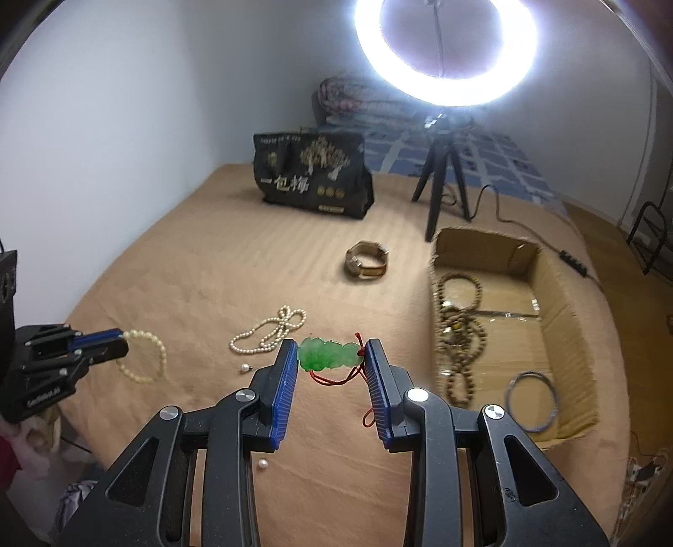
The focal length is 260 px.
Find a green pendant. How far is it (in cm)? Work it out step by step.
Pixel: (316, 354)
Endpoints: (330, 368), (331, 340)
Apparent size = √((331 - 330)² + (368 - 340)²) = 28 px
Real size ≈ 1.3 cm
Depth = focal length · real size / apparent size = 260 · 1.3 / 28 = 12.1 cm
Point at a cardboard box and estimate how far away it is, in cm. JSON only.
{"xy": [517, 274], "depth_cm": 30.4}
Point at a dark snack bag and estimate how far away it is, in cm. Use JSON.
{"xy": [316, 171], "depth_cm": 42.5}
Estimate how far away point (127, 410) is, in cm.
21.4
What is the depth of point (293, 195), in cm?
46.7
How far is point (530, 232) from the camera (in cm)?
38.9
